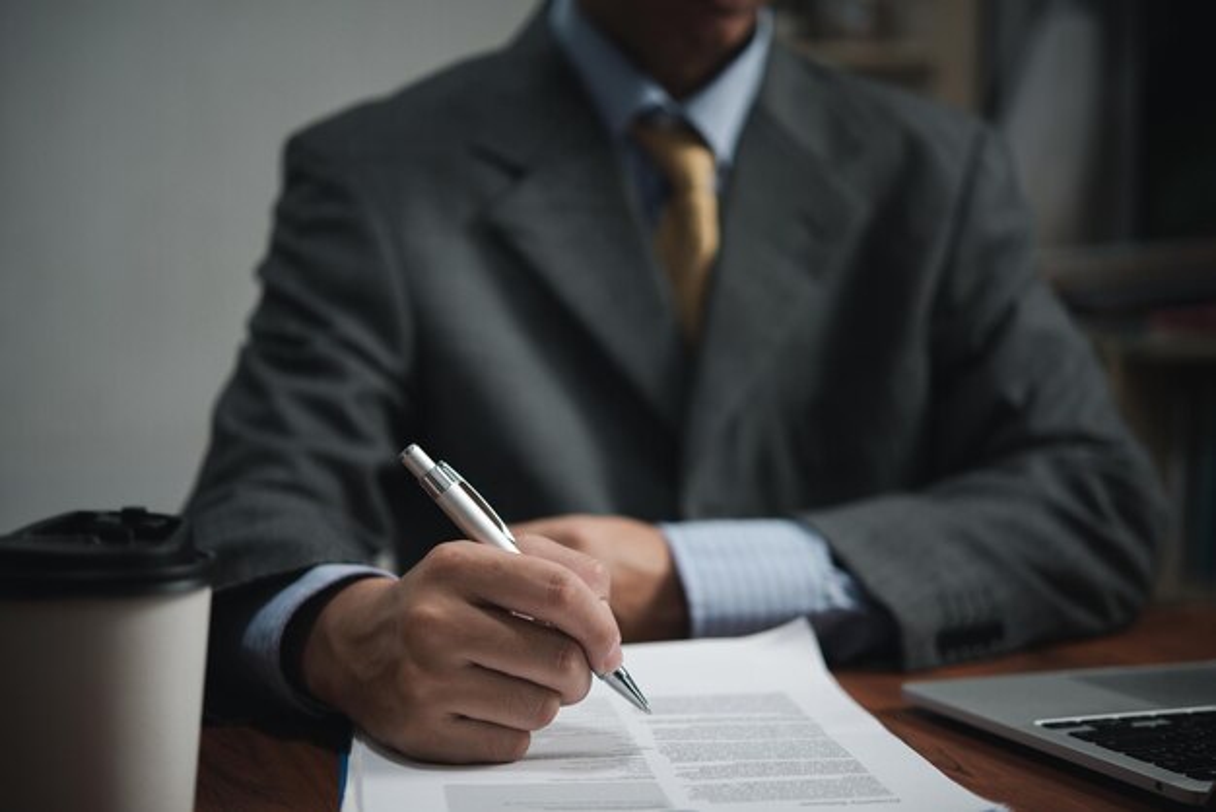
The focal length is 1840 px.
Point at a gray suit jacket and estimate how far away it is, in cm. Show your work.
Position in the image: (601, 387)
Edge pixels: (267, 294), (1114, 418)
Apparent size = sqrt((1114 - 267)^2 + (418 - 294)^2) = 856 px
Real size ≈ 49.5 cm
Depth = focal length * real size / apparent size = 1840 * 49.5 / 856 = 106.4 cm
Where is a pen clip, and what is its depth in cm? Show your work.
Position in the image: (476, 500)
Edge pixels: (441, 461), (513, 542)
Apparent size = sqrt((513 - 441)^2 + (542 - 461)^2) = 108 px
Real size ≈ 4.3 cm
Depth = focal length * real size / apparent size = 1840 * 4.3 / 108 = 73.3 cm
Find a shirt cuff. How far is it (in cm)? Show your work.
Position in the image: (756, 574)
Edge pixels: (676, 566), (859, 587)
Apparent size = sqrt((859 - 676)^2 + (587 - 566)^2) = 184 px
Real size ≈ 9.1 cm
Depth = focal length * real size / apparent size = 1840 * 9.1 / 184 = 91.0 cm
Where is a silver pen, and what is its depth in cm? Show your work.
Position in the image: (488, 533)
Edge pixels: (408, 447), (649, 711)
Apparent size = sqrt((649 - 408)^2 + (711 - 447)^2) = 357 px
Real size ≈ 14.1 cm
Depth = focal length * real size / apparent size = 1840 * 14.1 / 357 = 72.7 cm
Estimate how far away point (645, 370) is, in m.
1.057
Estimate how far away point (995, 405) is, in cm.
107.5
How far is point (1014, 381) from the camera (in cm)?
107.5
